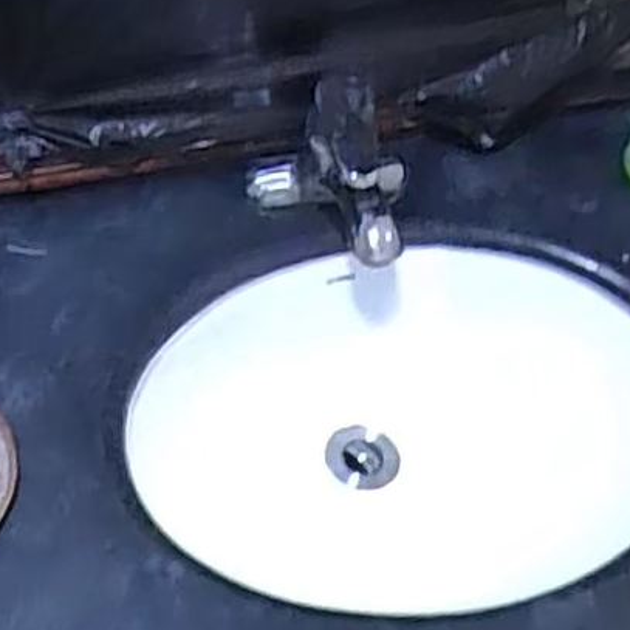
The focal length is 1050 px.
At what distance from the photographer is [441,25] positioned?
80.9 centimetres

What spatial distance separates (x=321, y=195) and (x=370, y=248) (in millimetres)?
96

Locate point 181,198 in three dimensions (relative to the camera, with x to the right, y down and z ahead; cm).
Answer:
(-10.7, -9.2, 83.1)

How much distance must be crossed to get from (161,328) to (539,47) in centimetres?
37.8

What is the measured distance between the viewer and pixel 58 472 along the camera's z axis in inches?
26.22

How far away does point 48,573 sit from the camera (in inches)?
24.43

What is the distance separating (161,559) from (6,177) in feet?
1.06

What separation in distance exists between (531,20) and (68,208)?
385mm

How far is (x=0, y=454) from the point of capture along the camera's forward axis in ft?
2.17

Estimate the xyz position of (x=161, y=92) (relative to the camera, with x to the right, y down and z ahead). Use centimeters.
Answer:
(-11.5, -16.6, 77.7)

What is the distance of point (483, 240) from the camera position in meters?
0.86

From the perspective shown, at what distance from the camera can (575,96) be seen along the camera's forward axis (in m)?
0.90

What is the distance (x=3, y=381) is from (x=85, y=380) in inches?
2.19

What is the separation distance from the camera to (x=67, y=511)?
0.65 m

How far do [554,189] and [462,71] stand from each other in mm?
135

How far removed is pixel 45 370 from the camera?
2.337ft

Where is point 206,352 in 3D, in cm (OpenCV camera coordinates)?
(-9.3, 3.1, 88.5)

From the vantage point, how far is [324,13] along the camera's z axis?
76.3 centimetres
